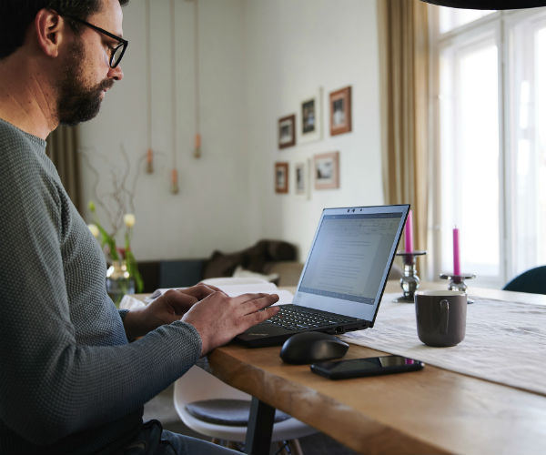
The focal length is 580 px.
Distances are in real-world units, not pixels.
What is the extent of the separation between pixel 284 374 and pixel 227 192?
16.8 feet

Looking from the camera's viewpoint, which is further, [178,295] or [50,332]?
[178,295]

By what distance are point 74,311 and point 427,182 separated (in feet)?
10.1

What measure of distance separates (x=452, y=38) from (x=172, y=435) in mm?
3192

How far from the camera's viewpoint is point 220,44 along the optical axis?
5.82 metres

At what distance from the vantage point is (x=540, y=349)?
95 centimetres

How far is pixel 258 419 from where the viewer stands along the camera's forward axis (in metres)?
1.06

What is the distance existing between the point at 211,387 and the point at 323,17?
3481mm

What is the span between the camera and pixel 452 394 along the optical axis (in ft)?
2.36

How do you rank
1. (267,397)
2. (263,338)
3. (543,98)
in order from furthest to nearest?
1. (543,98)
2. (263,338)
3. (267,397)

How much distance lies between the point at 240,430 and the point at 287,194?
3.74 metres

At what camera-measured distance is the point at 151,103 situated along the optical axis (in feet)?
18.2

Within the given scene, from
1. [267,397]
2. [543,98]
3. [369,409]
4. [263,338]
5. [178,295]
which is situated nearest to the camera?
[369,409]

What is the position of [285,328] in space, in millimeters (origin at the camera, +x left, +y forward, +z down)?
(-23, 1080, 188)

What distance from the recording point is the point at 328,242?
1.32m

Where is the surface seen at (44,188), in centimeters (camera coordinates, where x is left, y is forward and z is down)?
(32, 82, -5)

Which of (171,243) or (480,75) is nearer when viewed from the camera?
(480,75)

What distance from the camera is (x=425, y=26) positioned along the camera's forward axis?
12.0ft

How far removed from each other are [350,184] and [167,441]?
3.37m

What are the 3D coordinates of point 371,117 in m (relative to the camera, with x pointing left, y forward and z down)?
(-0.68, 3.99, -0.75)

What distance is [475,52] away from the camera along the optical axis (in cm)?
349

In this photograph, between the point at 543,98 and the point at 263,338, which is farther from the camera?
the point at 543,98

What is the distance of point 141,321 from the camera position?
1.25 metres
